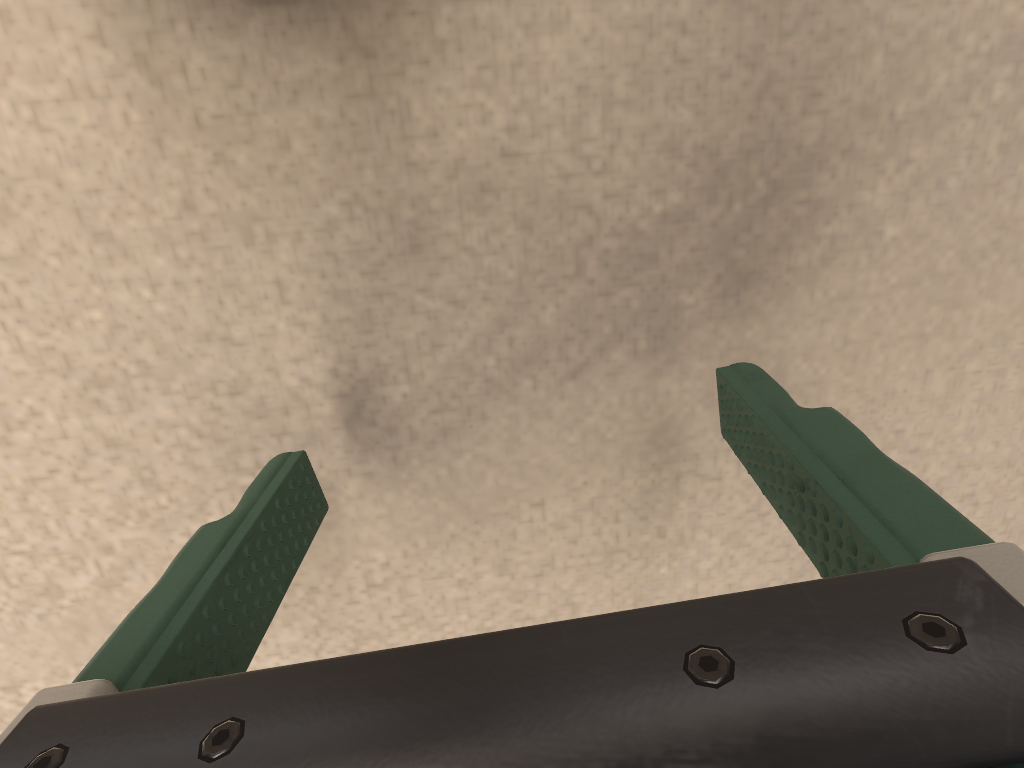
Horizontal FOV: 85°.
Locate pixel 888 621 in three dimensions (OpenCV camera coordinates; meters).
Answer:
(0.036, 0.023, 0.054)

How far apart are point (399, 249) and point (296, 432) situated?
6.9 centimetres

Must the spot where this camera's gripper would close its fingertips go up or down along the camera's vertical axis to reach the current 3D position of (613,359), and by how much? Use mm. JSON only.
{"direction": "up", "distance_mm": 24}

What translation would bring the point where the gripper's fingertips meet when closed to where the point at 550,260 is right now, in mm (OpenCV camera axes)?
(12, -53, 17)

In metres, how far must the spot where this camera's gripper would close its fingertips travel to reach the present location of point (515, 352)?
0.037

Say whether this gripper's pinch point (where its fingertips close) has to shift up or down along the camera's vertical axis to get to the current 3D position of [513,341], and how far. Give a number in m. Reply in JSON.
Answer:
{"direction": "up", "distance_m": 0.029}

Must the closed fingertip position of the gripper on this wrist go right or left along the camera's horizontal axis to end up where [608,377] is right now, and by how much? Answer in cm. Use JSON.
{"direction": "right", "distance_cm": 3.2}

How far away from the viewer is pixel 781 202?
16.8 cm

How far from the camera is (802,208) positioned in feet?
0.556

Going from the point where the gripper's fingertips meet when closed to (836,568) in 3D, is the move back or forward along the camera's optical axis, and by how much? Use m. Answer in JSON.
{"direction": "back", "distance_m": 0.058}

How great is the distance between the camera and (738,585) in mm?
220

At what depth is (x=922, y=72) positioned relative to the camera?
0.520ft

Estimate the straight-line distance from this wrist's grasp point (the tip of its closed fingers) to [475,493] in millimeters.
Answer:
51

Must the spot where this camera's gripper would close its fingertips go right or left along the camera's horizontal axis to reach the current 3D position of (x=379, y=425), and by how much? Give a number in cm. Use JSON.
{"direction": "left", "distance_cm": 4.3}

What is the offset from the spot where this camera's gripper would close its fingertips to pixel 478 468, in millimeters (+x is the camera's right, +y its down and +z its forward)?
(-11, 13, 40)

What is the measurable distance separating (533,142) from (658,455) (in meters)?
0.110

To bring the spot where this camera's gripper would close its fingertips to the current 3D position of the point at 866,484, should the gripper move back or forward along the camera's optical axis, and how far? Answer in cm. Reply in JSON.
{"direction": "back", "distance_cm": 6.2}

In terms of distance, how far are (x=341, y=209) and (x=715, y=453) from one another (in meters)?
0.146

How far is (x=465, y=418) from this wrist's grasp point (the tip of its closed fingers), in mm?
37

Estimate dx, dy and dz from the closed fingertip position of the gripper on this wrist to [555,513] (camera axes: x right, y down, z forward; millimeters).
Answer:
(16, 31, 49)
